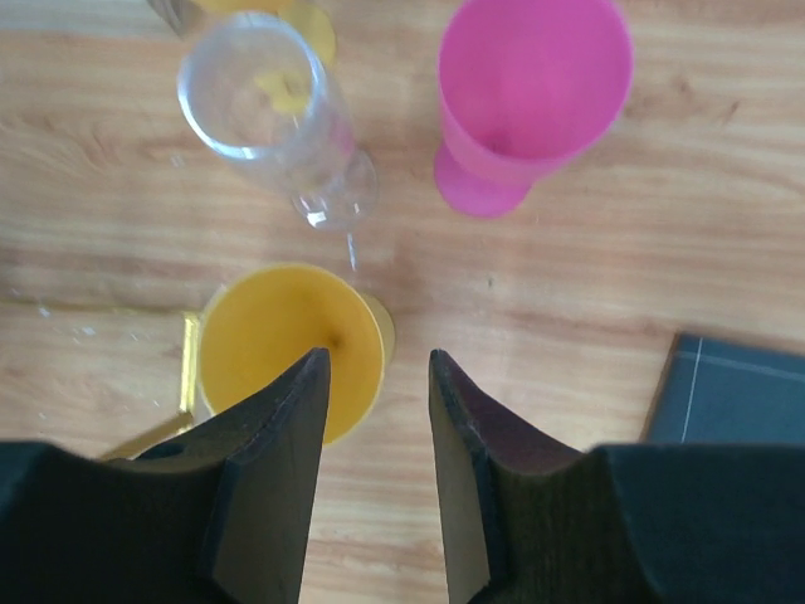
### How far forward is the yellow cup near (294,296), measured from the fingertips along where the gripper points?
Around 7.6 centimeters to go.

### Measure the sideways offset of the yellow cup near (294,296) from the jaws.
Probably 4.5 centimeters to the left.

